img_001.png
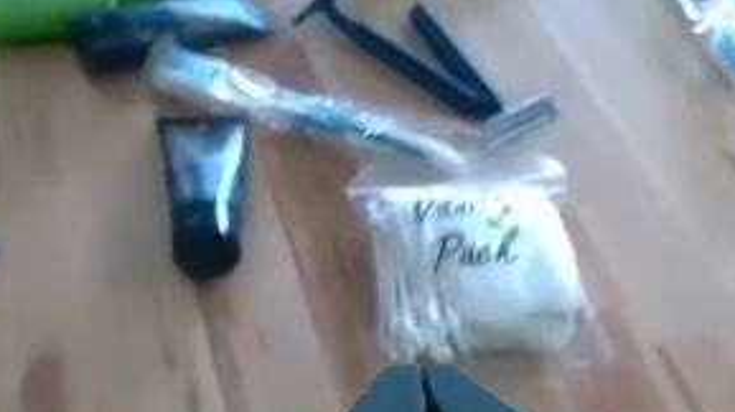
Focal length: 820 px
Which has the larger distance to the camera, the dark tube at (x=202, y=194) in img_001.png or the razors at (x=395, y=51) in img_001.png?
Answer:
the razors
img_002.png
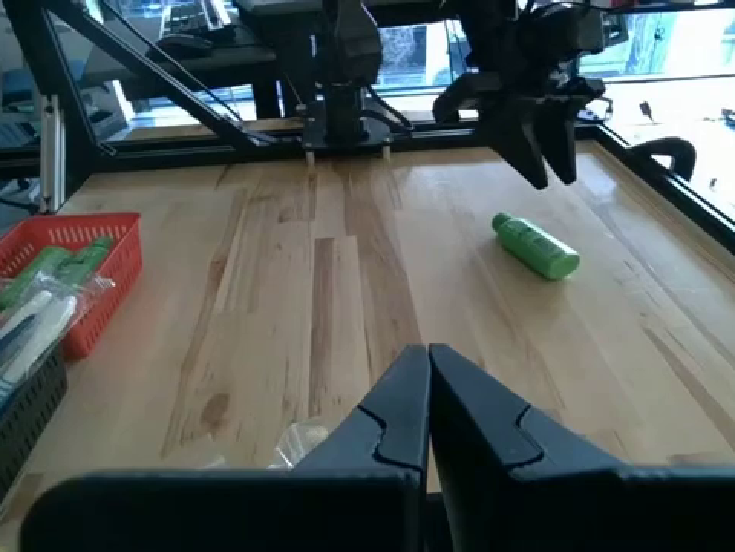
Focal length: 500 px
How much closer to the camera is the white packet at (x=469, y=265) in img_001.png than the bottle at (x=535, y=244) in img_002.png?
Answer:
126 millimeters
